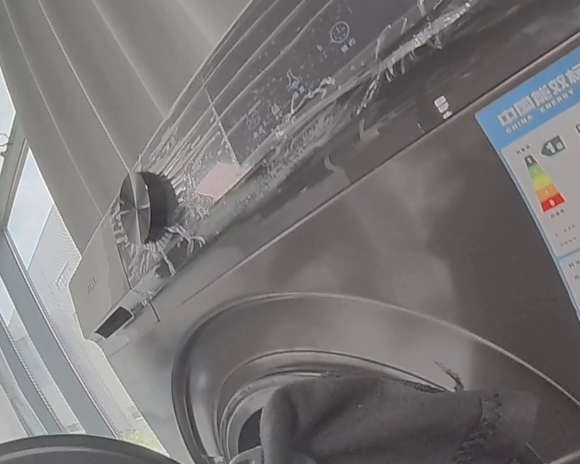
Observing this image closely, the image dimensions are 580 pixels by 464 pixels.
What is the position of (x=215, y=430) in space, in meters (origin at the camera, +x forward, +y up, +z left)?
(0.365, -0.217, 0.081)

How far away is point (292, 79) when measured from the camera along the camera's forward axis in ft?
0.61

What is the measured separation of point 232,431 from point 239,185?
0.26m

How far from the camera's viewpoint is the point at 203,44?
2.457 ft

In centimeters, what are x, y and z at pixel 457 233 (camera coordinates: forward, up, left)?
(16.6, 0.0, -7.9)

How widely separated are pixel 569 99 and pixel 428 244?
9.0 cm

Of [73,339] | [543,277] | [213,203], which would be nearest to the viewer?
[543,277]

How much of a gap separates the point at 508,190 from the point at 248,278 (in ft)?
0.55

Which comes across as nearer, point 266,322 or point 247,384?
point 266,322

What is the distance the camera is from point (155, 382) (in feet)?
1.28

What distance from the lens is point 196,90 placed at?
23.6 centimetres

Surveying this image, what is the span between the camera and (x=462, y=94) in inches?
5.80

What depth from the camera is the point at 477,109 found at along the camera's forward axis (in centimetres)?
14.6

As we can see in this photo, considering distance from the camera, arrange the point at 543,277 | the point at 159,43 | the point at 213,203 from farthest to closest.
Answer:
the point at 159,43
the point at 213,203
the point at 543,277

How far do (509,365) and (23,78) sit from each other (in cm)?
153.1

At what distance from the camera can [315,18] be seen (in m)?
0.17

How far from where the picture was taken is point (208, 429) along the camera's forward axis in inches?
14.60

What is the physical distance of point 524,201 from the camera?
14.6 centimetres

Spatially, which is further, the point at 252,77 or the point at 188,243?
the point at 188,243

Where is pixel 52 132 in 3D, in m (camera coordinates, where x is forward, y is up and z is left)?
(1.050, 0.337, 0.766)

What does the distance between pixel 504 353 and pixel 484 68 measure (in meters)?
0.14

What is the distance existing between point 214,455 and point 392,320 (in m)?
0.32
